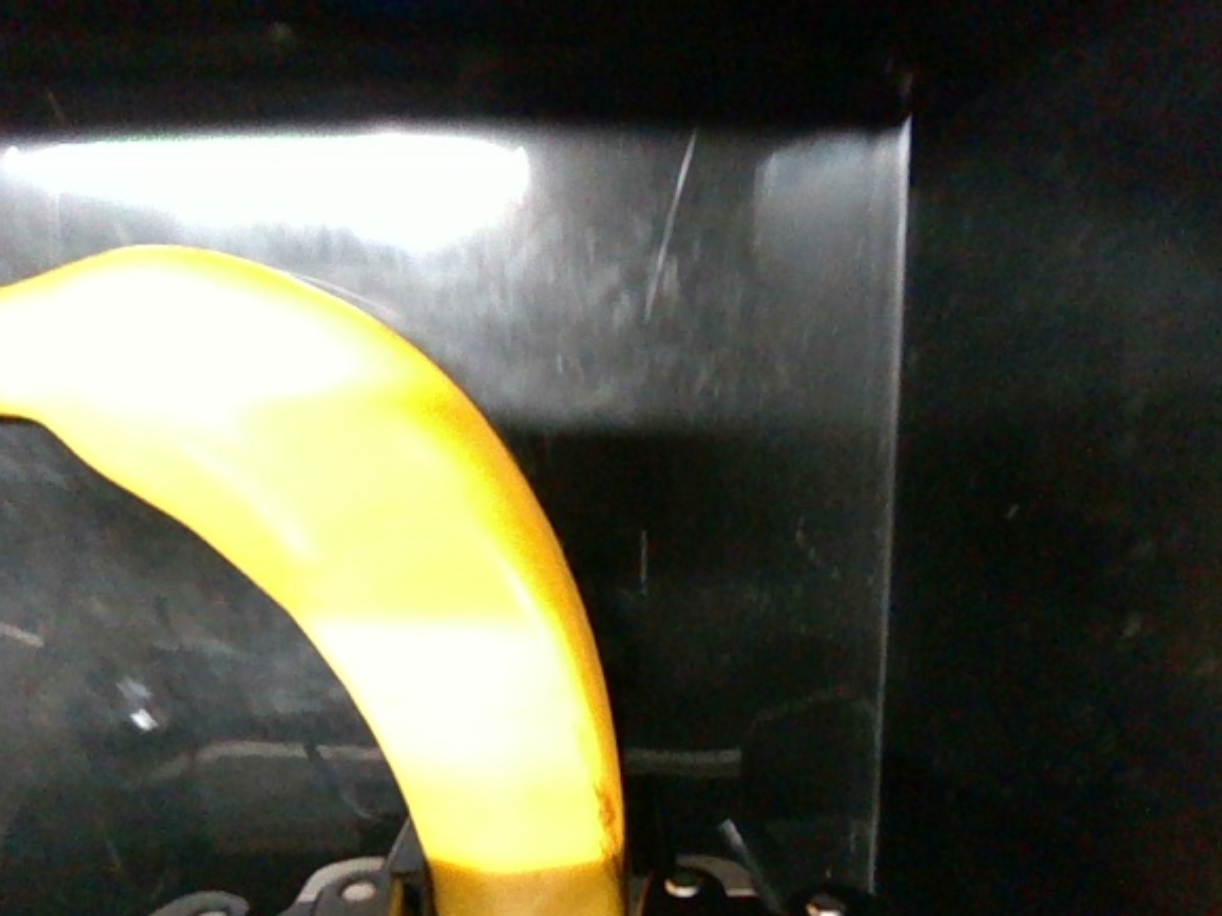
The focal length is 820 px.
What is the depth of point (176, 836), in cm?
15.8
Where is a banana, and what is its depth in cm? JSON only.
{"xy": [241, 399], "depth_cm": 9.5}
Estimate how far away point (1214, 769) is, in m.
0.10
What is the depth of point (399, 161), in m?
0.14
